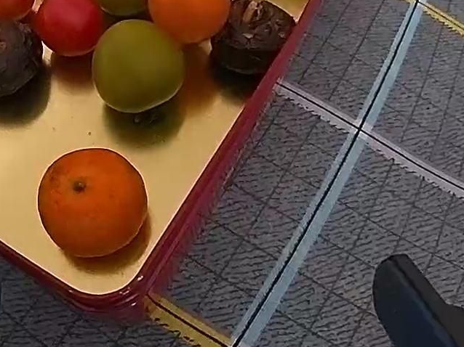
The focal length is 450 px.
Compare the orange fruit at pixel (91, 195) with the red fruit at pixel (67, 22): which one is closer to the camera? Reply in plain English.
Of the two, the orange fruit at pixel (91, 195) and the red fruit at pixel (67, 22), the one nearest the camera is the orange fruit.
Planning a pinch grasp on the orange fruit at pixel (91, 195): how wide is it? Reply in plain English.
Measured across, the orange fruit at pixel (91, 195) comes to 36 millimeters.
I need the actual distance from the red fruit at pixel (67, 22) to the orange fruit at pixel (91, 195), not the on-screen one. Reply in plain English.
A straight line from the red fruit at pixel (67, 22) to the orange fruit at pixel (91, 195) would be 83 millimeters long.
